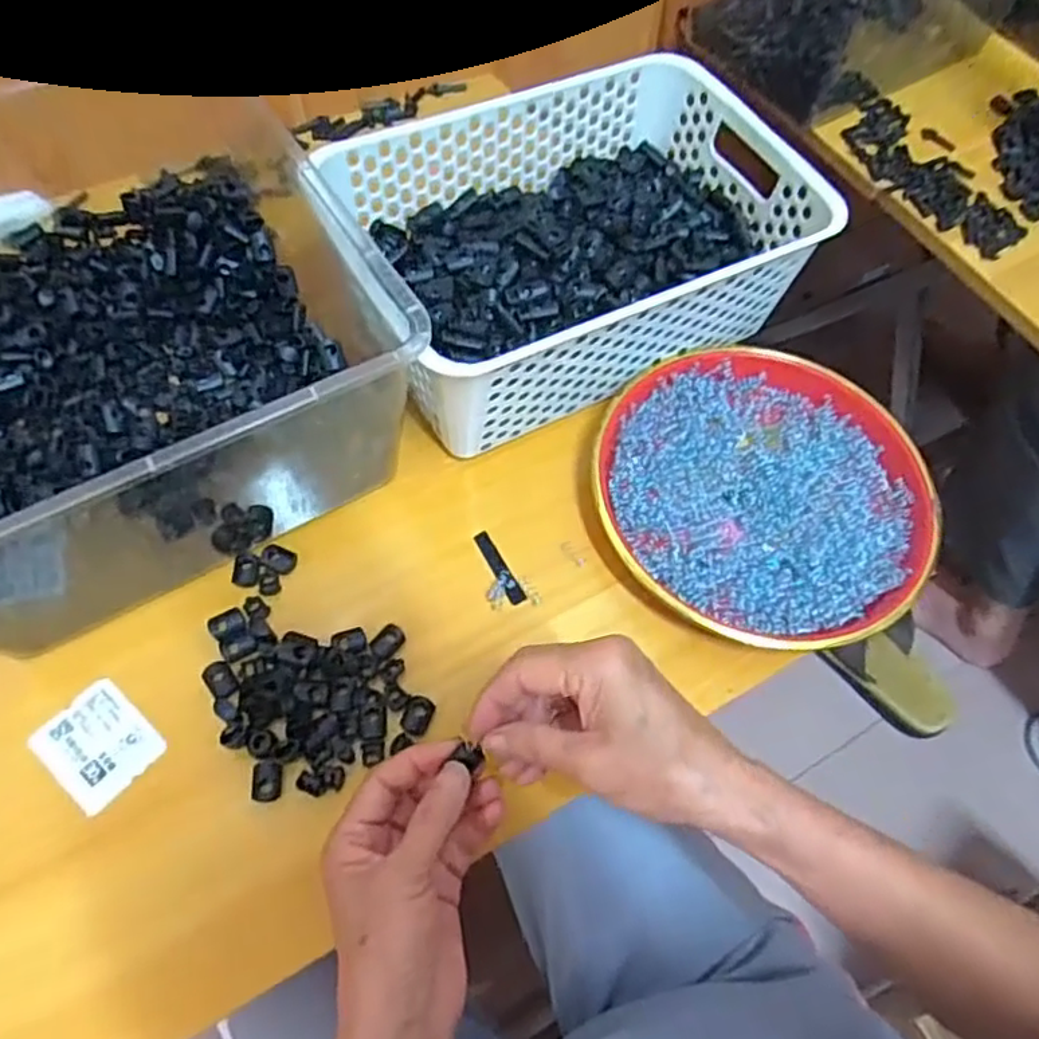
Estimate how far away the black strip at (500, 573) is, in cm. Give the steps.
Endpoints: (475, 534), (520, 604)
True size ≈ 5.2 cm
Apparent size = √((520 - 475)² + (604 - 534)²) = 83 px
Focal length ≈ 750 px
Distance = focal length × true size / apparent size = 750 × 5.2 / 83 = 47.0 cm
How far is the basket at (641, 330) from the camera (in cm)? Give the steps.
Endpoints: (409, 384), (845, 200)
True size ≈ 33.2 cm
Apparent size = √((845 - 409)² + (384 - 200)²) = 473 px
Distance = focal length × true size / apparent size = 750 × 33.2 / 473 = 52.6 cm
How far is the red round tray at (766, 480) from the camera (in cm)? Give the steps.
Endpoints: (594, 499), (938, 499)
True size ≈ 22.6 cm
Apparent size = 938 - 594 = 344 px
Distance = focal length × true size / apparent size = 750 × 22.6 / 344 = 49.3 cm
